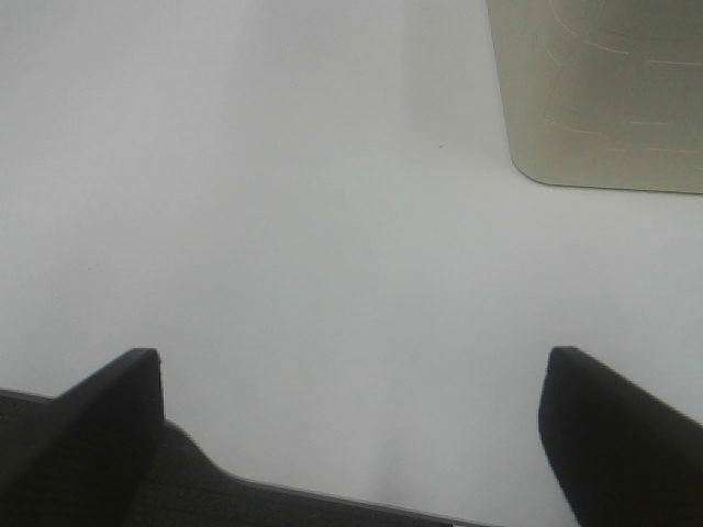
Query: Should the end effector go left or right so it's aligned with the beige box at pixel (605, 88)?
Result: right
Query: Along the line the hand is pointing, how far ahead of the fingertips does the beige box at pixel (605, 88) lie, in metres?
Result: 0.248 m
